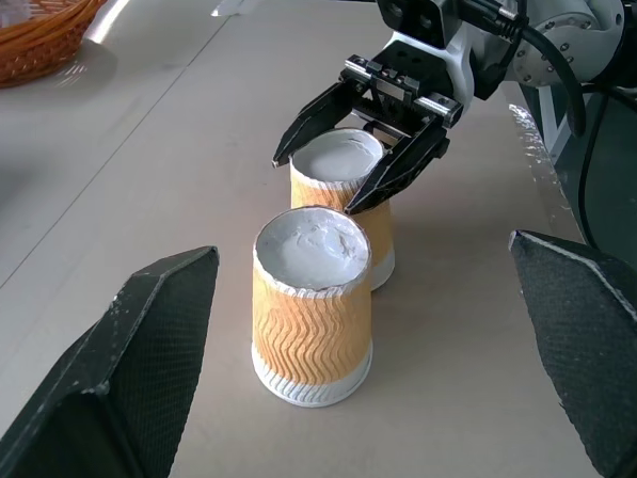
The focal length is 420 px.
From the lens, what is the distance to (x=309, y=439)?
0.214 meters

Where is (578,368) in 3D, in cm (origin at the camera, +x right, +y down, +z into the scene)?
(4.7, 2.4, 7.5)

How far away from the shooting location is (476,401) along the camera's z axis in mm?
225

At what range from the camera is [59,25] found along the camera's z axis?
437 mm

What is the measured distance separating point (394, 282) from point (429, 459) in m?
0.110

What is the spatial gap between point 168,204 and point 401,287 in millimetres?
195

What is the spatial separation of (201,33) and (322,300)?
0.520 metres

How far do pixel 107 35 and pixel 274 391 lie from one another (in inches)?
21.63

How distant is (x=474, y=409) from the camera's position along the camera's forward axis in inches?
8.76

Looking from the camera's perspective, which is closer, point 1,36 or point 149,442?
point 149,442

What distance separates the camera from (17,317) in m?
0.269

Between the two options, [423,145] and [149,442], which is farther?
[423,145]

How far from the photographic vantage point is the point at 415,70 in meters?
0.239

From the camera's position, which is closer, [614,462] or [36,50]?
[614,462]

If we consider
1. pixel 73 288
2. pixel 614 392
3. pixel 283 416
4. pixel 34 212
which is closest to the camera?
pixel 614 392

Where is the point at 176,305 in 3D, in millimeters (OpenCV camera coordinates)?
(-26, 12, 77)

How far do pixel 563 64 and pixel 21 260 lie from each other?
37.7cm

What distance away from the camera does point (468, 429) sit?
21.6cm

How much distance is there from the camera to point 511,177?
0.361 meters

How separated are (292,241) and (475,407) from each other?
13.4cm

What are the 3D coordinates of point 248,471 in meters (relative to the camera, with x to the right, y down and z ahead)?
(-0.034, 0.112, 0.204)

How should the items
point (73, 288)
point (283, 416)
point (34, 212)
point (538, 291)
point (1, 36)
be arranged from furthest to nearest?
point (1, 36) > point (34, 212) > point (73, 288) > point (283, 416) > point (538, 291)

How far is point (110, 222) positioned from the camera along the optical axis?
0.326m
